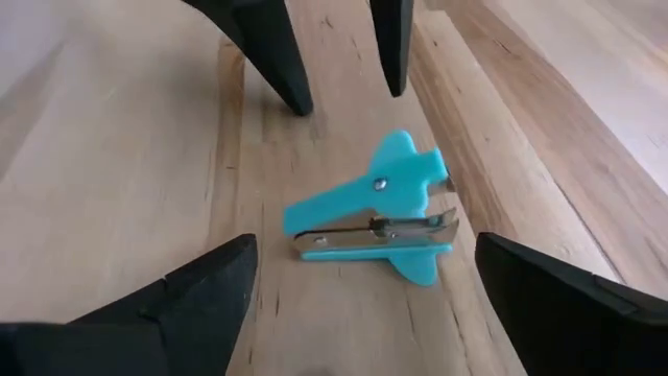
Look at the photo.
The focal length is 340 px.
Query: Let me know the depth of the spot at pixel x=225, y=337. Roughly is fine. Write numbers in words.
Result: Eight centimetres.
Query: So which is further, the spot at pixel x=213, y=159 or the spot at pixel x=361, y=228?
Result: The spot at pixel x=213, y=159.
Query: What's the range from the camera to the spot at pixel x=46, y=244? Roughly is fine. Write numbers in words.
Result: Twelve centimetres.
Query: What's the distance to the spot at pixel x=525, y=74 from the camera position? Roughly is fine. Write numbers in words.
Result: Nineteen centimetres.
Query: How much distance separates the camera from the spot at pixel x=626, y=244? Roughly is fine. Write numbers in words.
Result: Twelve centimetres.
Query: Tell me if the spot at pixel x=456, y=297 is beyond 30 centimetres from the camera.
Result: No.
